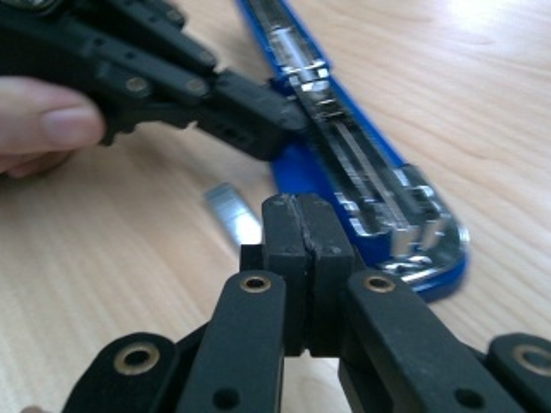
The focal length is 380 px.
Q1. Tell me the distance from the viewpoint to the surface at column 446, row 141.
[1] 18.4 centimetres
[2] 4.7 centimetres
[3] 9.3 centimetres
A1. [1] 18.4 centimetres

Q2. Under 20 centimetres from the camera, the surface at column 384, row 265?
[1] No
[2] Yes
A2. [2] Yes

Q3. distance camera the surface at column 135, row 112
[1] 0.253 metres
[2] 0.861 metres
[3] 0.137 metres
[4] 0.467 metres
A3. [3] 0.137 metres

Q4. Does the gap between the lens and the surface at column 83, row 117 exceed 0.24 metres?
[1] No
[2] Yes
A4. [1] No

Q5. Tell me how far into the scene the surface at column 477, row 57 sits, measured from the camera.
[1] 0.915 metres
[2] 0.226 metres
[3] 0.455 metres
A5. [2] 0.226 metres

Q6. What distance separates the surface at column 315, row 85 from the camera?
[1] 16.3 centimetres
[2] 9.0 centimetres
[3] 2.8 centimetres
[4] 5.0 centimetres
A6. [1] 16.3 centimetres

